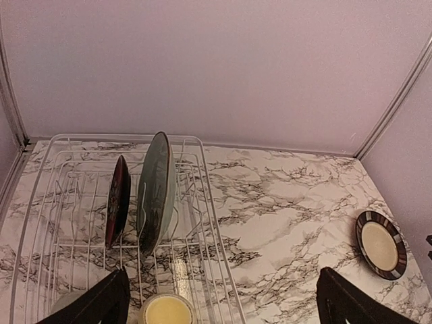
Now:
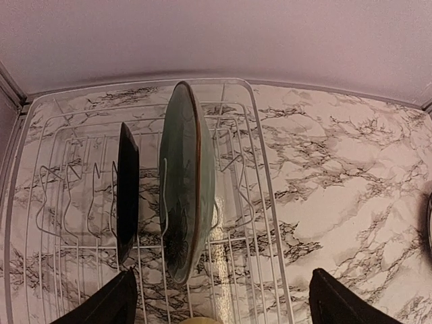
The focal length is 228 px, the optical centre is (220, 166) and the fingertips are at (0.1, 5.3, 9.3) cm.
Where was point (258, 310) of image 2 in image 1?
[213, 301]
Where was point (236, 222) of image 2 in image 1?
[192, 236]
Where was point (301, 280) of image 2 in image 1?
[246, 279]
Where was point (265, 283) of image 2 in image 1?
[217, 280]
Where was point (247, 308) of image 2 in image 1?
[204, 299]
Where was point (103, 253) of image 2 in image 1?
[91, 255]
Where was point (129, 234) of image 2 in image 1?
[120, 228]
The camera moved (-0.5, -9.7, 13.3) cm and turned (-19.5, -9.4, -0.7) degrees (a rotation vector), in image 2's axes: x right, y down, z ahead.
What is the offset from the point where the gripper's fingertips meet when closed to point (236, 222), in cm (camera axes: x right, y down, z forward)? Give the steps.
Match in image 1: (192, 236)
Lens distortion: small
Corrected for the turn = (192, 236) rotated by (19.5, 9.4, 0.7) degrees = (230, 156)
Disparity in y = 156 − 222 = -66 px
Pixels from centre = 156 − 166 = -10 px
Depth = (focal length × move down − pixels from centre × move ahead) ÷ disparity = (228 × (-9.7) − (-10) × 13.3) ÷ (-66) = (-2211.6 − (-133)) ÷ (-66) = -2078.6 ÷ (-66) = 31.5 cm
Right of the camera ≈ 2.3 cm
Down from the camera ≈ 7.9 cm
From the fingertips = (right, down, depth) − fingertips = (2.3, 7.9, 31.5) − (0.1, 5.3, 9.3) = (2.2, 2.6, 22.2) cm
Between the fingers? no
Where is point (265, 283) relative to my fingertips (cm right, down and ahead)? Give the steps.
Match in image 1: (217, 280)
Lens distortion: significant, but it mostly cancels in the depth
Corrected for the turn = (217, 280) rotated by (19.5, 9.4, 0.7) degrees = (253, 195)
Disparity in y = 195 − 283 = -88 px
Pixels from centre = 195 − 166 = 29 px
Depth = (focal length × move down − pixels from centre × move ahead) ÷ disparity = (228 × (-9.7) − 29 × 13.3) ÷ (-88) = (-2211.6 − 385.7) ÷ (-88) = -2597.3 ÷ (-88) = 29.5 cm
Right of the camera ≈ 6.5 cm
Down from the camera ≈ 16.8 cm
From the fingertips = (right, down, depth) − fingertips = (6.5, 16.8, 29.5) − (0.1, 5.3, 9.3) = (6.4, 11.5, 20.2) cm
Between the fingers? no
